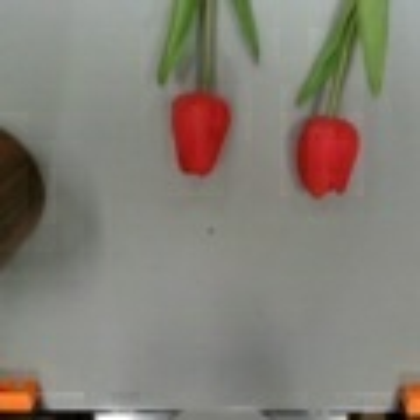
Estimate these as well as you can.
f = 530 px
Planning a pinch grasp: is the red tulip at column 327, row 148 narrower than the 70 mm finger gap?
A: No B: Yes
B
